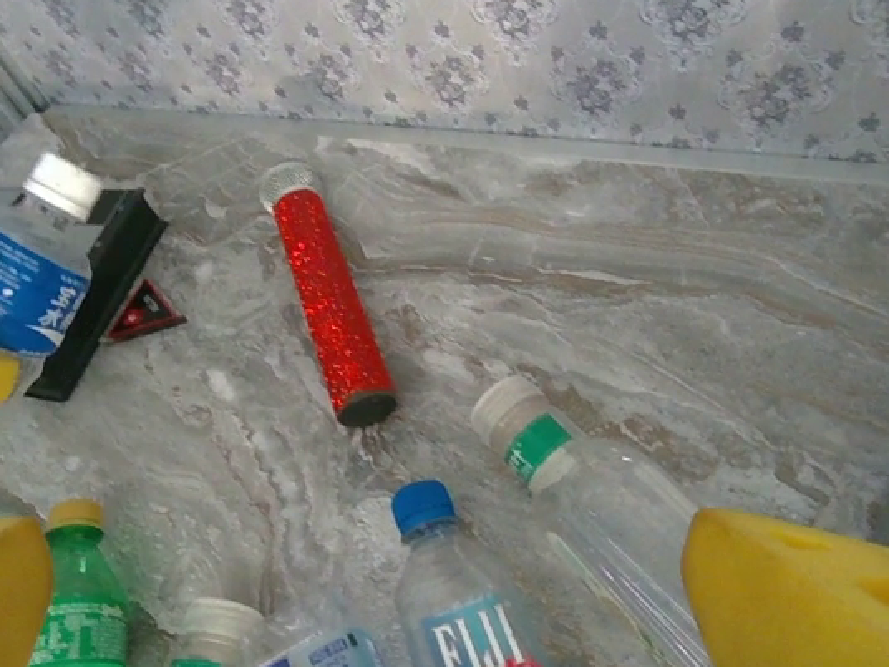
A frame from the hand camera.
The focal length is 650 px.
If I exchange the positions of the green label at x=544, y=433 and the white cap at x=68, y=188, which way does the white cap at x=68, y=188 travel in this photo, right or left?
right
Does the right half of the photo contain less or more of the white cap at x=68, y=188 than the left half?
less
